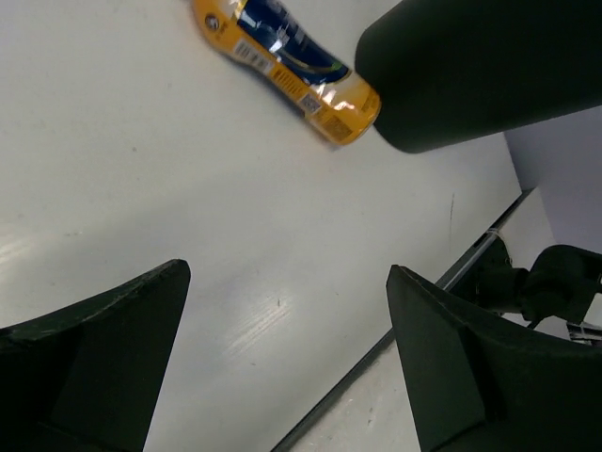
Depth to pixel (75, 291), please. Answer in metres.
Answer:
~0.251 metres
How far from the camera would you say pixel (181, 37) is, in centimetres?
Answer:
~31.5 centimetres
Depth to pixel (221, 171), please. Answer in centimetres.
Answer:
~32.4 centimetres
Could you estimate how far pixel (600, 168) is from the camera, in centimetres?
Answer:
~60.8 centimetres
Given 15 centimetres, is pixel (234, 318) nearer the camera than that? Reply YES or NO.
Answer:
NO
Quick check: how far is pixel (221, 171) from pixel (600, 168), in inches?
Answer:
~25.1 inches
